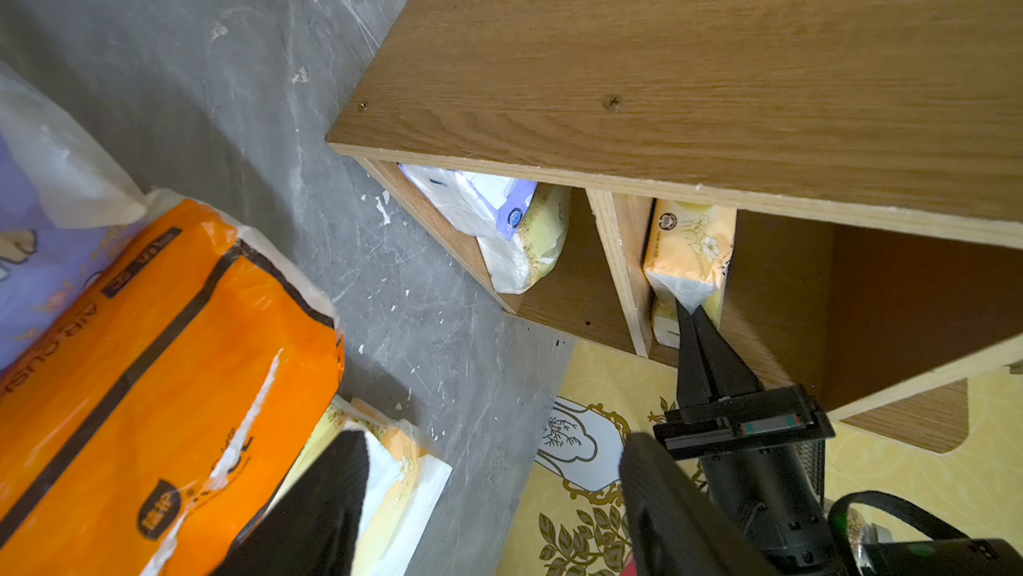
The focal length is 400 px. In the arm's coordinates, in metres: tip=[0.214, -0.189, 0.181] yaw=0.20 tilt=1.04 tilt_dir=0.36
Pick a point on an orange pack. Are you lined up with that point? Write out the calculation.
Orange pack: pixel (98, 481)
Spot straight below the gripper: (252, 333)
Offset right in the image ~ -0.047 m
Offset up in the image ~ -0.018 m
Image right, in the arm's axes = (cos(yaw), sin(yaw)) = (cos(0.20), sin(0.20)) = (0.980, 0.199)
Image up, in the arm's axes = (-sin(yaw), cos(yaw)) = (-0.199, 0.980)
Move = offset right * image right + offset up * image up = -0.047 * (0.980, 0.199) + (-0.018) * (-0.199, 0.980) = (-0.042, -0.027) m
Target = tip + move = (0.214, -0.189) + (-0.042, -0.027) = (0.172, -0.216) m
Distance to move = sqrt((-0.042)**2 + (-0.027)**2) = 0.050 m
Lined up (within 0.02 m)? 0.050 >= 0.02, so no
